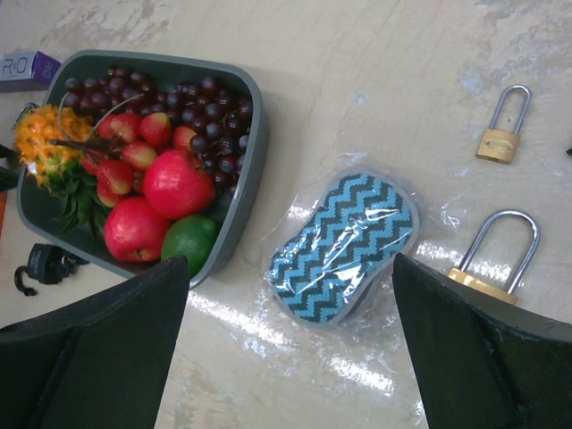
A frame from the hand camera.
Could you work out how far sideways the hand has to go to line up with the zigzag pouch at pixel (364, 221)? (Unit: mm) right by 63
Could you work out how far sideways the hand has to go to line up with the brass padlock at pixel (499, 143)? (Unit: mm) right by 187
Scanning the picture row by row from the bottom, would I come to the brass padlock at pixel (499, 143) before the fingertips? no
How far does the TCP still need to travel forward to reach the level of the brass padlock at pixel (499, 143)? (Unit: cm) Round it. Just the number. 17
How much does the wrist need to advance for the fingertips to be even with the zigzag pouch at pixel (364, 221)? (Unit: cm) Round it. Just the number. 11
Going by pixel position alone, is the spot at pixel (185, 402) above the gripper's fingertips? no
